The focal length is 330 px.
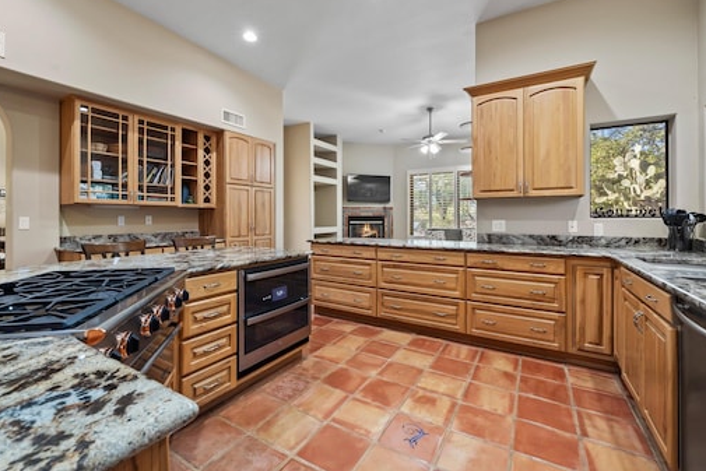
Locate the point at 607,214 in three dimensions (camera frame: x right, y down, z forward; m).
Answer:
(2.23, -0.20, 2.95)

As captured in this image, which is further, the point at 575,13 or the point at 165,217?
the point at 165,217

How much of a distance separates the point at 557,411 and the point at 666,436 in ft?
1.97

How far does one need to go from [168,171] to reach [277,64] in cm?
188

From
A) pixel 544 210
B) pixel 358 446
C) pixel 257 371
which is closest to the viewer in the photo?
pixel 358 446

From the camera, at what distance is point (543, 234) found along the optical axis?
314 centimetres

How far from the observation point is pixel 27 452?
0.40 m

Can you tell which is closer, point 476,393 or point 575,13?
point 476,393

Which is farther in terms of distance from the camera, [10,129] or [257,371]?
[10,129]

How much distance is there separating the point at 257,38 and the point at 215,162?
1594mm

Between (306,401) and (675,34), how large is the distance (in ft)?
12.8

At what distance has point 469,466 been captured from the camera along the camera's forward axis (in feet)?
5.31

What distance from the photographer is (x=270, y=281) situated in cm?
223

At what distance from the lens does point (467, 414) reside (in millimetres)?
2004

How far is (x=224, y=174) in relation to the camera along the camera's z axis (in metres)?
4.07

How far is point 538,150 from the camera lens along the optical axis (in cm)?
285

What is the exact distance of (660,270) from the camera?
1817mm

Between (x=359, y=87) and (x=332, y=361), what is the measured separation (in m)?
3.81

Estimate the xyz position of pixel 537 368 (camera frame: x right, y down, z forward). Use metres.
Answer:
(1.38, 0.99, 2.59)

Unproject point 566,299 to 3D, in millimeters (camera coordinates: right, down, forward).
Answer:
(1624, 475, 2594)

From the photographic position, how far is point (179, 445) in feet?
5.57

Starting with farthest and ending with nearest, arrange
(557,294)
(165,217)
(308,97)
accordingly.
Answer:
1. (308,97)
2. (165,217)
3. (557,294)

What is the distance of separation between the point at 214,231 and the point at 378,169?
508 cm
